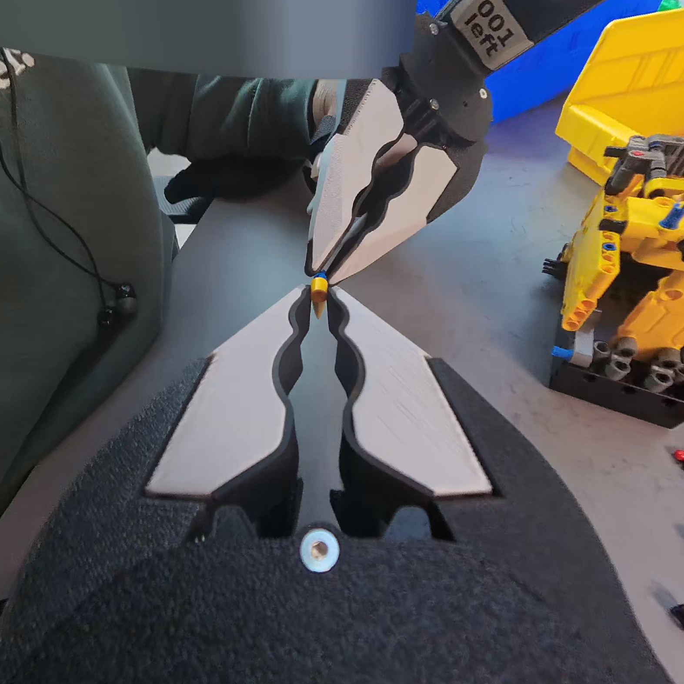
Is the spot at <330, 106> or the blue pin at <320, 275> the nearer one? The blue pin at <320, 275>.
The spot at <429, 275> vs the spot at <115, 423>: how much deeper into the scene is the first? Around 59 millimetres.
The spot at <330, 106> and the spot at <203, 387>: distance? Around 221 millimetres.
Tell me if the spot at <397, 104> is beyond 350 millimetres from the camera. No.
